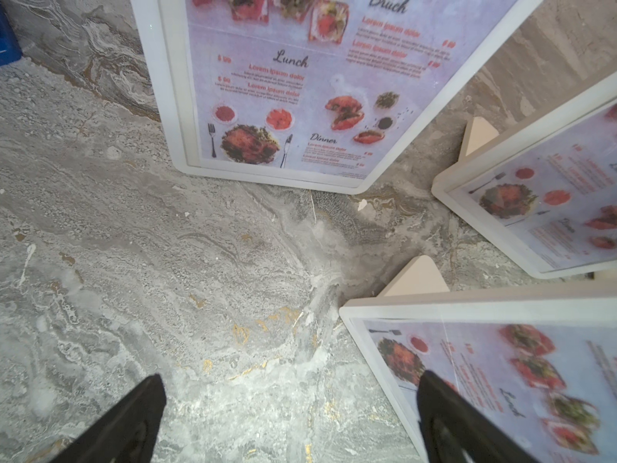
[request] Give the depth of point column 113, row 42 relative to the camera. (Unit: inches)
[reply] Somewhere near 7.8 in.
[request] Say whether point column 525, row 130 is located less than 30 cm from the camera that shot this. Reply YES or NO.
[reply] YES
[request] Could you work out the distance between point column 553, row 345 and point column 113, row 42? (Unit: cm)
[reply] It's about 32.5 cm.
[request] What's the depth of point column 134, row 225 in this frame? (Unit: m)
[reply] Roughly 0.190 m from the viewpoint.
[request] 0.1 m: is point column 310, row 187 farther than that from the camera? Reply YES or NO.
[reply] YES
